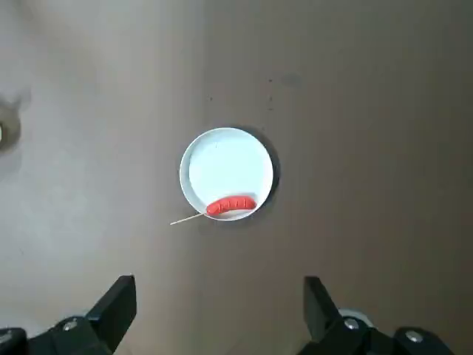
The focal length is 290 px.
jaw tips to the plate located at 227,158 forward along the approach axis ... 0.429 m
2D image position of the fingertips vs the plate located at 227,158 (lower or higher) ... lower
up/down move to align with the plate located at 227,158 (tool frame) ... 0.046 m up
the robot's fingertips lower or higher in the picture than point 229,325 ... higher
